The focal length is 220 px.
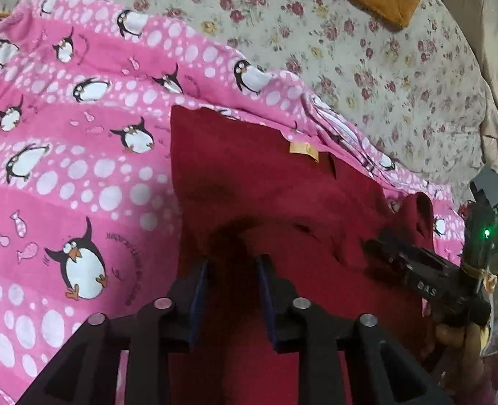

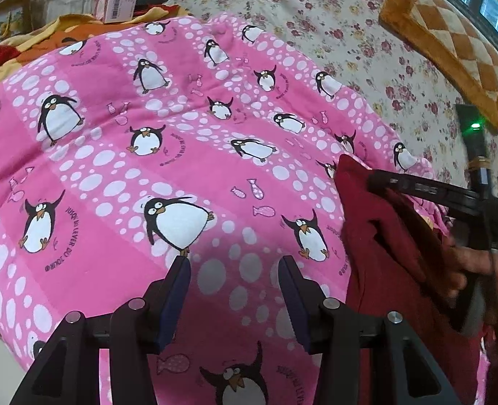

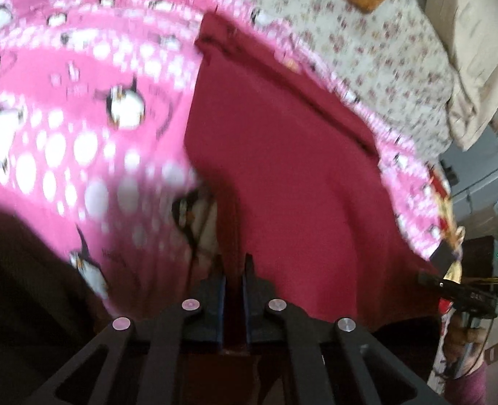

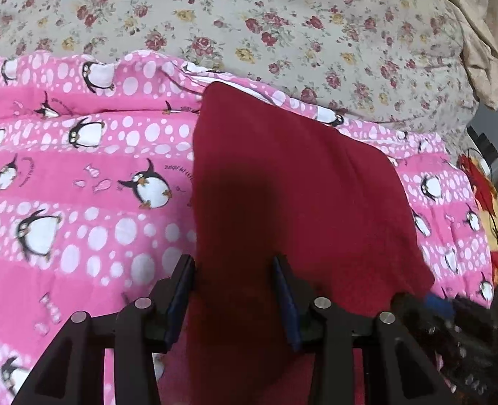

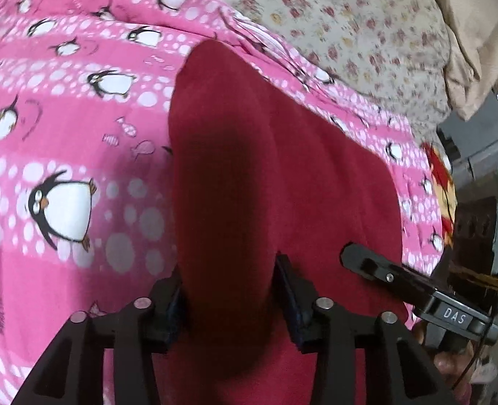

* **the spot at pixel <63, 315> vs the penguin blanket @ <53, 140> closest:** spot at pixel <63, 315>
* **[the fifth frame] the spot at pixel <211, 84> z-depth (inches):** 4.2
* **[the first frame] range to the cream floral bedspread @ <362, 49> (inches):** 12.1
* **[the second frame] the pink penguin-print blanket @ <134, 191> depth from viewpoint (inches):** 6.4
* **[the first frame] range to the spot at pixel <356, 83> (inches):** 12.7
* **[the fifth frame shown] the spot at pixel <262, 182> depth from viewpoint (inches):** 4.0
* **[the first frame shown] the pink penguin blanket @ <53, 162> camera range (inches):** 5.4
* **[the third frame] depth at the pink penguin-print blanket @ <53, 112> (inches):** 4.2
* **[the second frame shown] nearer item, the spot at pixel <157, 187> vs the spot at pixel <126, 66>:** spot at pixel <157, 187>
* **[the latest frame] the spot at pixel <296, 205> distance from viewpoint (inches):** 5.2
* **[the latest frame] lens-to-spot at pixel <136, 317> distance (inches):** 2.5
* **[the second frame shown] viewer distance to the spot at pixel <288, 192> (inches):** 8.7
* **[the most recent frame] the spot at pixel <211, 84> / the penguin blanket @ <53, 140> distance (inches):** 5.0
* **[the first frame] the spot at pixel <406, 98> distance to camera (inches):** 14.3
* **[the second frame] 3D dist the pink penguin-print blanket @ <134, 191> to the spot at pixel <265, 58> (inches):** 14.0
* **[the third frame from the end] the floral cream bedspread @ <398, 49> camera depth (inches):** 18.0
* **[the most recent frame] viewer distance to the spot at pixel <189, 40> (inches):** 10.5
